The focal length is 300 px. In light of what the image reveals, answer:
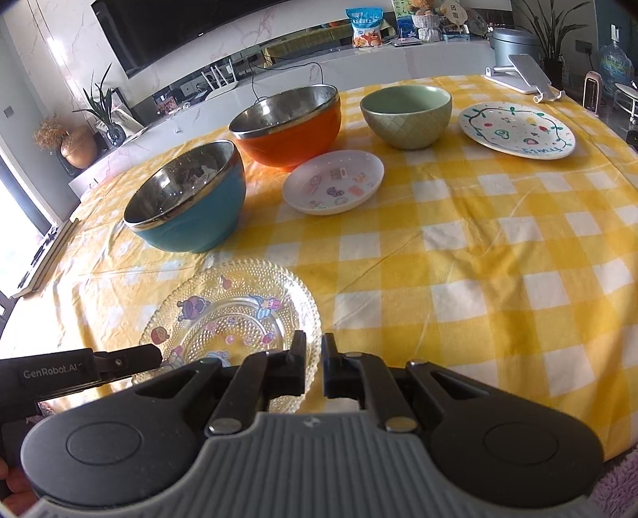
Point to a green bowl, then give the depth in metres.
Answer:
(407,116), 0.227 metres

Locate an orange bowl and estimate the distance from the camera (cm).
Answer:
[291,128], 24.9 cm

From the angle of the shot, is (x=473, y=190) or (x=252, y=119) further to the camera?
(x=252, y=119)

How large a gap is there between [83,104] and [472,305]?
245.1cm

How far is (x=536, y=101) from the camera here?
0.291 metres

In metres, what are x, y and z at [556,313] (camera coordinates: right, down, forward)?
(0.143, 0.027, 0.132)

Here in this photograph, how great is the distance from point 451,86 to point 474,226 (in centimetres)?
33.5

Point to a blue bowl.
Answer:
[191,203]

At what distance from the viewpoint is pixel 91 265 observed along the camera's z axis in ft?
1.143

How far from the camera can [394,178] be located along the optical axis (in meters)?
0.253

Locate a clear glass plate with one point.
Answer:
[235, 315]

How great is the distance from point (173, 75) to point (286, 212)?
182.5cm

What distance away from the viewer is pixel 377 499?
0.117 feet

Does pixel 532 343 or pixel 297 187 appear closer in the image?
pixel 532 343

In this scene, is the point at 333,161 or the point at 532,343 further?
the point at 333,161

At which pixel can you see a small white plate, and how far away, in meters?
[333, 183], 0.270 meters

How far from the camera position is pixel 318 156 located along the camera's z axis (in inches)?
11.33

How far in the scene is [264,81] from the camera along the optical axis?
1.260 m

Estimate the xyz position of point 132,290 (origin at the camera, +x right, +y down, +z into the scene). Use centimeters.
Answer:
(-18.8, 2.3, 26.9)

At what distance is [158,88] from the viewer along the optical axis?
4.839ft

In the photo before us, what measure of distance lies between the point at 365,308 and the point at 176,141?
1766mm

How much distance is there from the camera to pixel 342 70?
1.197m
